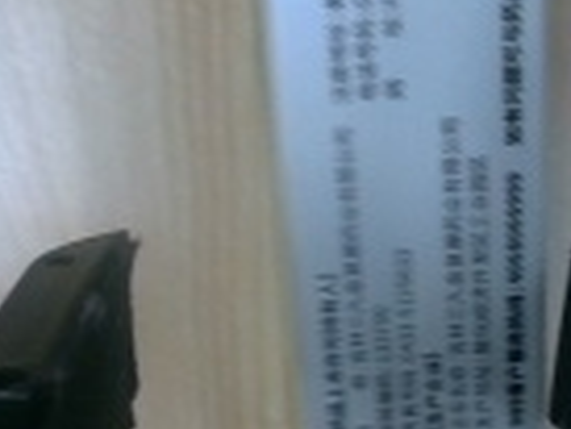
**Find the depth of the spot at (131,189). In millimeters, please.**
186 millimeters

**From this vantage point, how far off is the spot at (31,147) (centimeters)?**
18.3 centimeters

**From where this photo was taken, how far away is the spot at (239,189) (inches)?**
7.4 inches

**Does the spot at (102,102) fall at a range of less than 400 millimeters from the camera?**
Yes

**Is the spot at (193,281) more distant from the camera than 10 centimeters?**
Yes

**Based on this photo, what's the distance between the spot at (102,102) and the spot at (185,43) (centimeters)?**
2.0 centimeters

